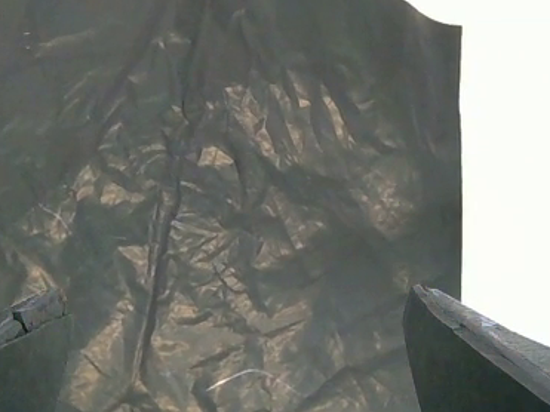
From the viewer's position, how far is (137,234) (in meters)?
0.424

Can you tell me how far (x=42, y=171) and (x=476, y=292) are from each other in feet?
1.246

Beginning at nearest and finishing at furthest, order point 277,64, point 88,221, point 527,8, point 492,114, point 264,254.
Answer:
point 88,221 → point 264,254 → point 277,64 → point 492,114 → point 527,8

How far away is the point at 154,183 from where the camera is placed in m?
0.441

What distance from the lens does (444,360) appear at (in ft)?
0.404

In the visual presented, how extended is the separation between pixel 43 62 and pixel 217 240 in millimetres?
187

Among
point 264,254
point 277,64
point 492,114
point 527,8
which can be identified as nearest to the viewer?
point 264,254

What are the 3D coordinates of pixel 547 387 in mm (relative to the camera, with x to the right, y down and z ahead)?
(39, 26, 85)

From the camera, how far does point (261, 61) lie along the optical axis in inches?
19.88

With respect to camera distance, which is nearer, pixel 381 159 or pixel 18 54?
pixel 18 54

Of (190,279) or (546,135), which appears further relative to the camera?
(546,135)

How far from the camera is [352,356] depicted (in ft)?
1.514

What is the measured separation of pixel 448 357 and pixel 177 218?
13.31 inches

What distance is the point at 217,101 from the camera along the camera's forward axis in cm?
47.9

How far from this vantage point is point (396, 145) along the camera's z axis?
53.8cm

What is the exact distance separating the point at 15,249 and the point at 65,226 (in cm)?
3.8

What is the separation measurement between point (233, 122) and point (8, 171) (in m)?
0.178

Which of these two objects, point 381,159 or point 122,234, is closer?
point 122,234

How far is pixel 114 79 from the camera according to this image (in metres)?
0.452

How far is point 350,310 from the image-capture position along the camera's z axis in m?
0.474

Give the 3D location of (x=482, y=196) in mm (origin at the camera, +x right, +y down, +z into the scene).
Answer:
(195, -8, 560)

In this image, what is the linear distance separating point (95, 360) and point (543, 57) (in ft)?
1.832

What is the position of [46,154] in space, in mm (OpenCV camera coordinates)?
(-166, -37, 415)
